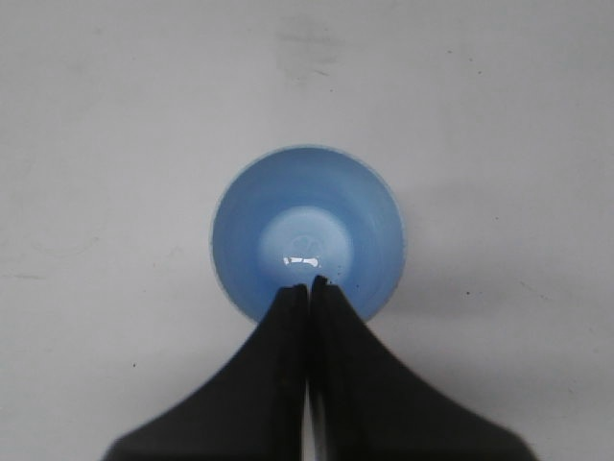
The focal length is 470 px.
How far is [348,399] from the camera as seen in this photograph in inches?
2.77

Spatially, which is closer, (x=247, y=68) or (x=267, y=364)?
(x=267, y=364)

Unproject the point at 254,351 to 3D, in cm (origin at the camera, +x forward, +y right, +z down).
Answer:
(8.6, -1.0, 2.6)

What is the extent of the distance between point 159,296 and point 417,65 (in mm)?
198

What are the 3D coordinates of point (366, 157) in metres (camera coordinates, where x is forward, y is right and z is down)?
(0.271, 0.034, -0.030)

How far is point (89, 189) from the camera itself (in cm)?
26.4

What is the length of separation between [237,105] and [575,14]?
0.691 ft

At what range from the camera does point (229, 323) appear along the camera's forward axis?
0.835ft

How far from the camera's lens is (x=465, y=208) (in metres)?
0.267

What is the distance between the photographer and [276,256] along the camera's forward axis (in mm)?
258

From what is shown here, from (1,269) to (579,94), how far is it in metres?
0.341

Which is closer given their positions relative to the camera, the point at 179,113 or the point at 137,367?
the point at 137,367

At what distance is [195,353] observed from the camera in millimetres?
252

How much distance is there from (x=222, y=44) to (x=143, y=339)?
173mm

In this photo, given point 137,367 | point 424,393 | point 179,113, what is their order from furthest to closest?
point 179,113 → point 137,367 → point 424,393

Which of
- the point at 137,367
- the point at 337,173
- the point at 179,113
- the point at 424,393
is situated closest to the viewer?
the point at 424,393

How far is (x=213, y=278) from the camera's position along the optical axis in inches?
10.16

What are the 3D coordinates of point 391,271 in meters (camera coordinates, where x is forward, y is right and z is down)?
(0.194, 0.035, 0.026)

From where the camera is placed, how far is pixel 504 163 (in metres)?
0.271

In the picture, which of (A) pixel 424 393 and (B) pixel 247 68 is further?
(B) pixel 247 68

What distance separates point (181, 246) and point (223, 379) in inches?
7.58

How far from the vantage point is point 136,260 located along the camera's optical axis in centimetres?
25.9

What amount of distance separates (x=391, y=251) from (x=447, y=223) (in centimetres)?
8.2
